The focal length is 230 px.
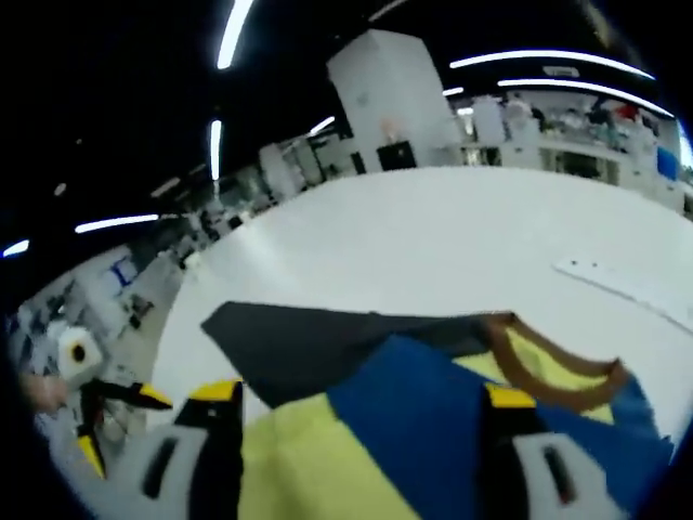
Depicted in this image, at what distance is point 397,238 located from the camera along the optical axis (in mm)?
401

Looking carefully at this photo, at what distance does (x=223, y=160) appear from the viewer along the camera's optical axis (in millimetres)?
4070

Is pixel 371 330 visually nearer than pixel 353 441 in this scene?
No

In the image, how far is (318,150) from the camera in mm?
4746

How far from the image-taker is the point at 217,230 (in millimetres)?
4345

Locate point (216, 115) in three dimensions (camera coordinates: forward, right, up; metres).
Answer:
(2.690, -2.542, 2.956)

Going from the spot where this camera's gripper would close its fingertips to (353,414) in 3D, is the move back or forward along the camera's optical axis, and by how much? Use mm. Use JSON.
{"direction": "forward", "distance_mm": 23}

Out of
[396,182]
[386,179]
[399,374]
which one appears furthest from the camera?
[386,179]

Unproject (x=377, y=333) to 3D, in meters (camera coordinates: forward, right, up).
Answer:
(0.226, 0.021, -0.055)

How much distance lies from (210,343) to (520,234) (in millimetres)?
528

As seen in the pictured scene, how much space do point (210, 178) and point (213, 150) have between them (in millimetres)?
893

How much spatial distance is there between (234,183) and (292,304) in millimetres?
5622

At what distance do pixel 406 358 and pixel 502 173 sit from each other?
72.4cm

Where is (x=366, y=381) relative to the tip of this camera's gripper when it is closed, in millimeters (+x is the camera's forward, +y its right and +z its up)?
(45, -4, -28)

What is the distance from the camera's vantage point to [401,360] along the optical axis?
17.8 centimetres

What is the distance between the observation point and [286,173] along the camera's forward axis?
5.091m

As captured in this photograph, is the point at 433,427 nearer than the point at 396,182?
Yes

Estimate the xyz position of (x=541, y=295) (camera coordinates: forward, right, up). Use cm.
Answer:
(18.5, 19.9, -1.7)

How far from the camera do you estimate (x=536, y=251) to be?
243 millimetres

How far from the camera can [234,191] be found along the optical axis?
4606 mm

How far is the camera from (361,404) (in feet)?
0.511

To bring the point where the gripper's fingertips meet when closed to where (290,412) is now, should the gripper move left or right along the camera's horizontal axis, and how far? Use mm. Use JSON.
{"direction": "left", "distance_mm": 69}

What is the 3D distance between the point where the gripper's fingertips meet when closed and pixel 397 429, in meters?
0.052

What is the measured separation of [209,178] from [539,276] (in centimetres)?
596.3

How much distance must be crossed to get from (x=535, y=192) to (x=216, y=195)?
19.049ft

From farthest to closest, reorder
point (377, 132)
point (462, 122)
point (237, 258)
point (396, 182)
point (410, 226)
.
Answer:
1. point (377, 132)
2. point (462, 122)
3. point (396, 182)
4. point (237, 258)
5. point (410, 226)

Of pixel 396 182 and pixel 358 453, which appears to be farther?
pixel 396 182
